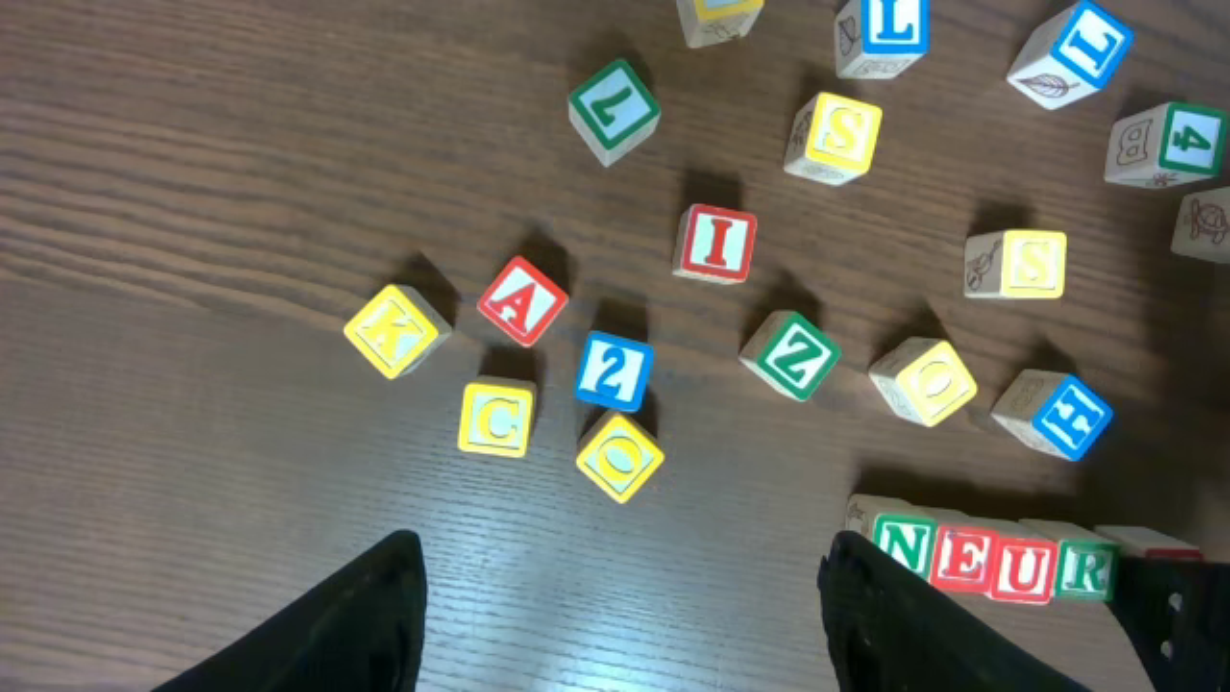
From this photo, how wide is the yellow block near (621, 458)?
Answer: 3.2 cm
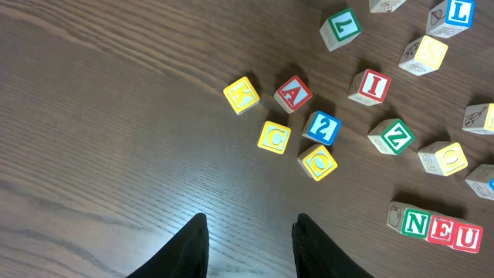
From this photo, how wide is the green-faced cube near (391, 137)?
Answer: 4.0 cm
